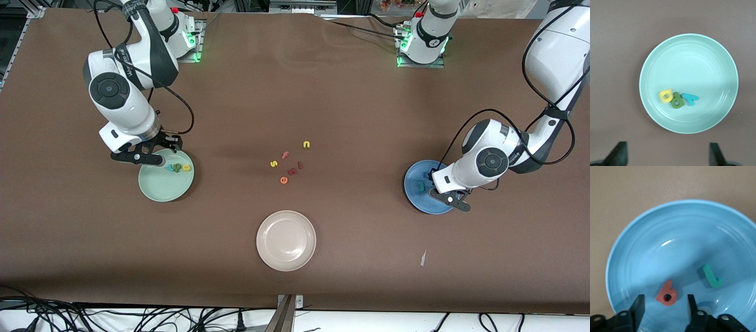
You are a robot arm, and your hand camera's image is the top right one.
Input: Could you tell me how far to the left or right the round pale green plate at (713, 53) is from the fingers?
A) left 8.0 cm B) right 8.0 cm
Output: B
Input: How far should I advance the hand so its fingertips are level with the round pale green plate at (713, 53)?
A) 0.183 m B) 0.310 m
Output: A
